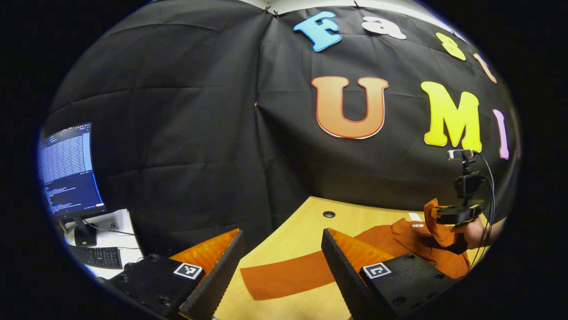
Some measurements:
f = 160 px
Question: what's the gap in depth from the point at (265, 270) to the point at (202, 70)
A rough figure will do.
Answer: Approx. 23 cm.

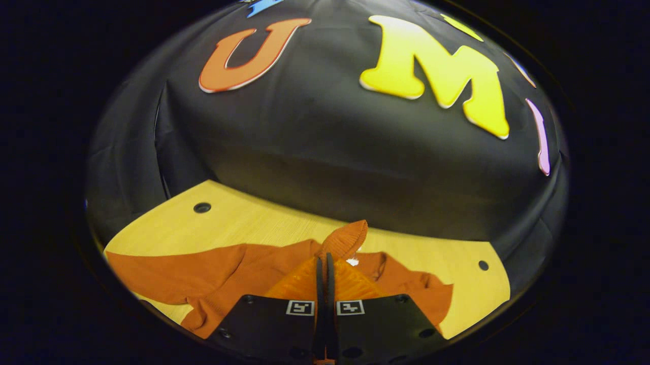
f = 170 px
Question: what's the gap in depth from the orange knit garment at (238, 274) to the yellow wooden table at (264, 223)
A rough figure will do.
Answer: Approx. 15 cm.

